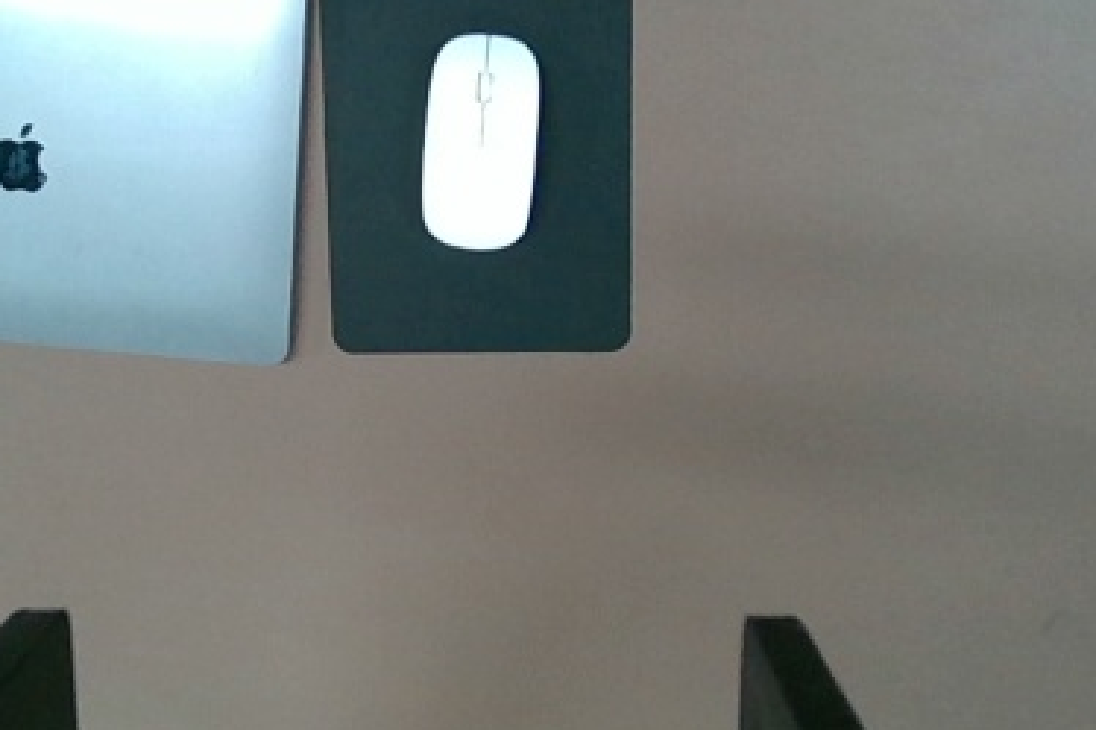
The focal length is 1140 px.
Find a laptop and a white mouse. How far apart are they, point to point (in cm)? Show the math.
Laptop: pixel (10, 145), depth ≈ 60.7 cm
White mouse: pixel (484, 77), depth ≈ 59.0 cm
Difference across the image ≈ 25.7 cm
Depth difference = 60.7 - 59.0 = 1.7 cm
Straight-line distance = √(difference across the image² + depth difference²) = √(25.7² + 1.7²) = 25.8 cm
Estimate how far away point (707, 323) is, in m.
0.625
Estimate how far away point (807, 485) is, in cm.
63.8
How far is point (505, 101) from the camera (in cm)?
59.1
